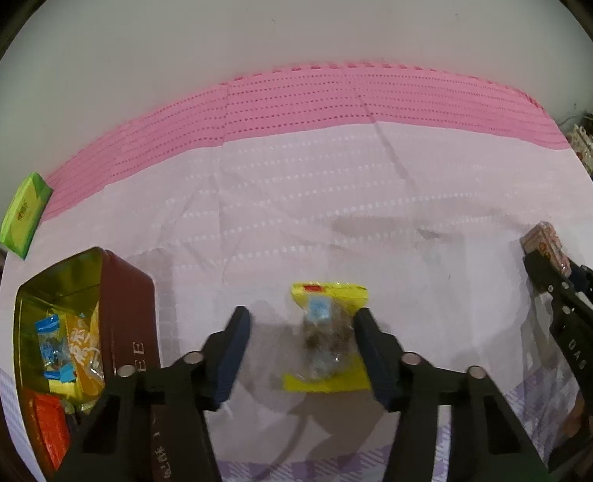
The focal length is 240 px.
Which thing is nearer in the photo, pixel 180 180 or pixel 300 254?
pixel 300 254

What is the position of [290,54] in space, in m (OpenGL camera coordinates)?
(-0.009, 0.244, -0.241)

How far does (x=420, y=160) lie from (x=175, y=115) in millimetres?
277

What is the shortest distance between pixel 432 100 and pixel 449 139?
3.09 inches

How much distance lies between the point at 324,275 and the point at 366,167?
9.2 cm

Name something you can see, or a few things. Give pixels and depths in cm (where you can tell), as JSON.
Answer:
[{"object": "open dark red tin", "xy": [126, 297], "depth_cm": 11.0}, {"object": "green packet", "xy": [24, 214]}, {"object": "yellow-edged clear snack packet", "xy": [326, 336]}]

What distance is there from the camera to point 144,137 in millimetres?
232

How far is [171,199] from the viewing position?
176 millimetres

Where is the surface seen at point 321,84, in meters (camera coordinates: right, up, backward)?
(0.028, 0.184, -0.235)

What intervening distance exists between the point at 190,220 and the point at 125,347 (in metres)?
0.102

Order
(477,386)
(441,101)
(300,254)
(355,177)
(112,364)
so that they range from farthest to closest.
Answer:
(441,101), (355,177), (300,254), (112,364), (477,386)

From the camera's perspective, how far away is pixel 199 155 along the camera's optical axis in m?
0.197

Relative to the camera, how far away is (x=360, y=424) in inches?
3.77

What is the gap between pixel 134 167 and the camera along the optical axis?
0.681 ft

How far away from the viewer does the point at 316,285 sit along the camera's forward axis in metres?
0.131

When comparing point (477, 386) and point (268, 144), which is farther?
point (268, 144)

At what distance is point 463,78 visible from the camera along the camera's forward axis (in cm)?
23.7

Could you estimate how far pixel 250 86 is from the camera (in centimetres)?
24.3
